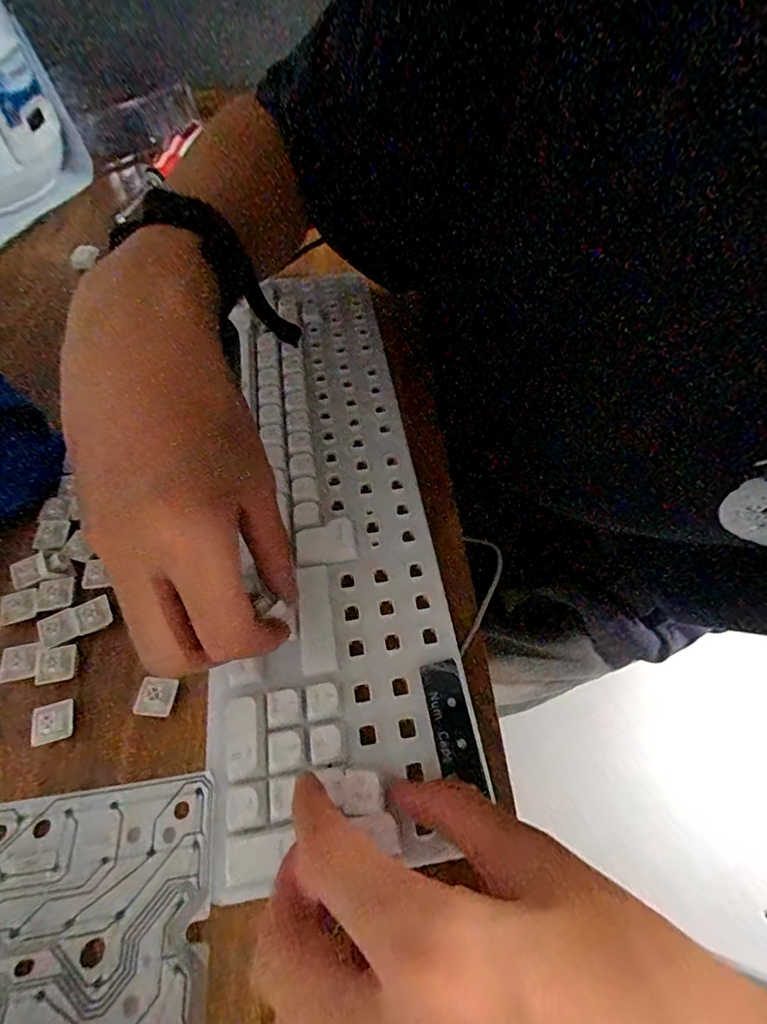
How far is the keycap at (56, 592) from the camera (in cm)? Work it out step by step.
Opposite edges: (35, 594), (74, 594)
Actual span ≈ 2.2 cm
Span in the image = 74 − 35 = 39 px
Focal length ≈ 460 px
Distance from the camera = focal length × actual span / span in the image = 460 × 2.2 / 39 = 25.9 cm
